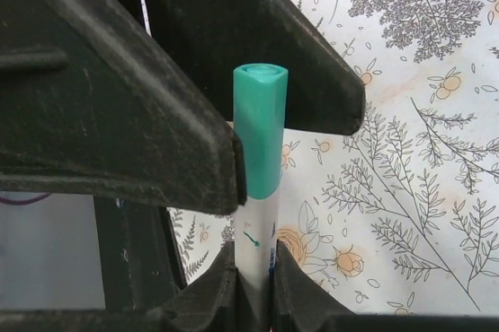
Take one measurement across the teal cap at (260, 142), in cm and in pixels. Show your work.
Real size ≈ 3.2 cm
Endpoints: (260, 64), (260, 198)
Apparent size = 198 - 64 = 134 px
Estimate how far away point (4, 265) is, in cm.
66.5
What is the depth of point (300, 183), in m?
0.279
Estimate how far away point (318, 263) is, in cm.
25.3
